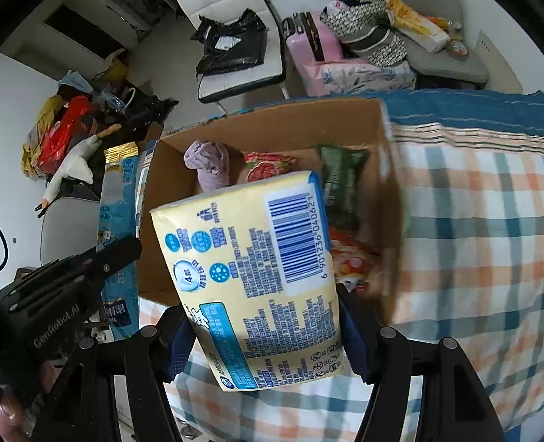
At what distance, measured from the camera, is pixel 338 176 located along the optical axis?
0.266 meters

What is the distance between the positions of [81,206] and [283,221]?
103.4 cm

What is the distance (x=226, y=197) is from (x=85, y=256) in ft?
0.422

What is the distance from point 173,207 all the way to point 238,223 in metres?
0.025

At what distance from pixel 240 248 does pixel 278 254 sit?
0.013m

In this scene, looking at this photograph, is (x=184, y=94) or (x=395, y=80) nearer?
(x=395, y=80)

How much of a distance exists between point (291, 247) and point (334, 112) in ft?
0.789

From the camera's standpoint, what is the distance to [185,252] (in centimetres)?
7.7

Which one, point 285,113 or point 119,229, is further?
point 285,113

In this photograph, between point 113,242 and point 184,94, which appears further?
point 184,94

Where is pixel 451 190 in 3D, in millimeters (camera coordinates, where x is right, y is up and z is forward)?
(264, 47, 255)

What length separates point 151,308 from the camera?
396mm

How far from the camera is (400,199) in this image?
190 mm

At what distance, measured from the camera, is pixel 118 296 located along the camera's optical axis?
13.4 centimetres

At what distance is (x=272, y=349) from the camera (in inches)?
3.33

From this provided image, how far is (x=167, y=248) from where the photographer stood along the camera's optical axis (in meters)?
0.078

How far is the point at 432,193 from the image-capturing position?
26.7cm

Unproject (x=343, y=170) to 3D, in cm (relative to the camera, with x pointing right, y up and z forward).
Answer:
(8.9, 6.2, 26.8)

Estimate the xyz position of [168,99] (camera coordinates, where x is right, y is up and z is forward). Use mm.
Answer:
(-881, 1049, 1609)

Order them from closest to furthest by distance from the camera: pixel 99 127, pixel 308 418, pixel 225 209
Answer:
pixel 225 209
pixel 308 418
pixel 99 127

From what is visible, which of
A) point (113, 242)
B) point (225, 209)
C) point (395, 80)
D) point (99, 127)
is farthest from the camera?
point (99, 127)

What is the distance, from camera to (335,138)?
30.9 cm

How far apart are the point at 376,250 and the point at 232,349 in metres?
0.251
